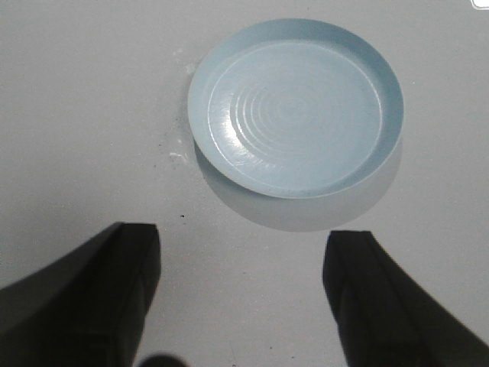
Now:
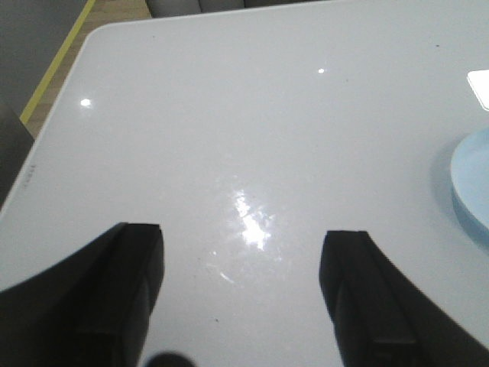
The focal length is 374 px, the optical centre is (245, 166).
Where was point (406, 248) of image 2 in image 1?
[405, 131]
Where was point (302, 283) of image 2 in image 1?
[281, 171]
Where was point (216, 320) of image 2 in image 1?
[179, 212]
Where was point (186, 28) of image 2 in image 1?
out of view
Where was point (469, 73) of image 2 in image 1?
out of view
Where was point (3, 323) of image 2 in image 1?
on the gripper
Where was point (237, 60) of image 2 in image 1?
out of view
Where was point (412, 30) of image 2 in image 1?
out of view
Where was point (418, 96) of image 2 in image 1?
out of view
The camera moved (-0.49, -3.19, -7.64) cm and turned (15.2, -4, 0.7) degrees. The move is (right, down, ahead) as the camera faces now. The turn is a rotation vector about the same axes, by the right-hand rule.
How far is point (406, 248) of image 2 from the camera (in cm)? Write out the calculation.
Match in image 1: (405, 131)
Lens distortion: small
With the camera's turn undone = (405, 131) rotated by (-15.2, 4, -0.7) degrees = (439, 229)
Parallax in x = 439 − 406 = 33 px
Pixels from centre = 439 − 245 = 194 px
Depth = (focal length × move right − pixels from centre × move ahead) ÷ parallax = (374 × (-0.49) − 194 × (-7.64)) ÷ 33 = (-183.26 − (-1482.16)) ÷ 33 = 1298.9 ÷ 33 = 39.4 cm
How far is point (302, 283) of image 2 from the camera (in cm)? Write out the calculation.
Match in image 1: (281, 171)
Lens distortion: small
With the camera's turn undone = (281, 171) rotated by (-15.2, 4, -0.7) degrees = (310, 273)
Parallax in y = 273 − 283 = -10 px
Pixels from centre = 273 − 166 = 107 px
Depth = (focal length × move down − pixels from centre × move ahead) ÷ parallax = (374 × (-3.19) − 107 × (-7.64)) ÷ (-10) = (-1193.06 − (-817.48)) ÷ (-10) = -375.58 ÷ (-10) = 37.6 cm
